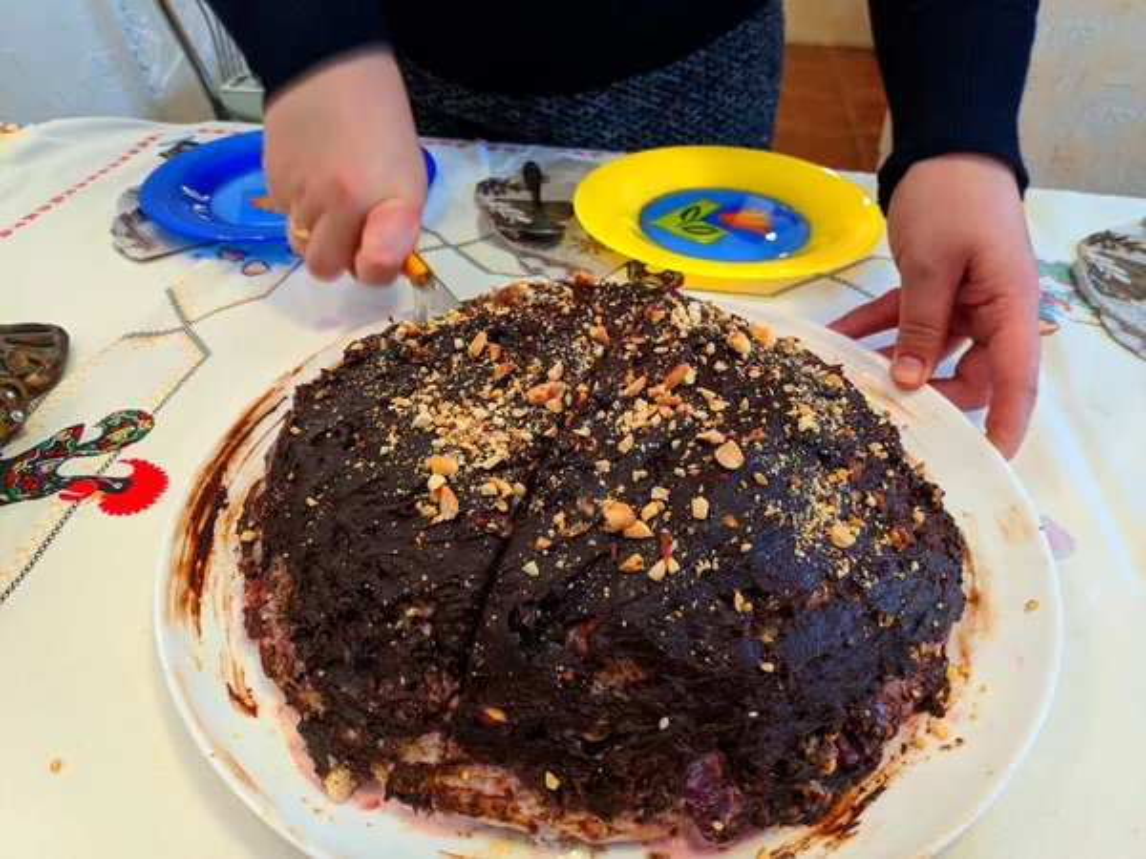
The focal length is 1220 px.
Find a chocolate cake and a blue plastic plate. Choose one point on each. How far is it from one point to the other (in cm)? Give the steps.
Chocolate cake: at (600, 565), depth: about 43.5 cm
Blue plastic plate: at (220, 193), depth: about 75.7 cm
Difference across the image: about 30.1 cm
Depth difference = 75.7 - 43.5 = 32.2 cm
Straight-line distance = sqrt(difference across the image^2 + depth difference^2) = sqrt(30.1^2 + 32.2^2) = 44.1 cm
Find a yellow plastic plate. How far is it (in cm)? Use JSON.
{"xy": [726, 212], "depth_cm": 73.5}
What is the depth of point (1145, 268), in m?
0.69
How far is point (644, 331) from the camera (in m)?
0.52
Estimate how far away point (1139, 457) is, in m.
0.57
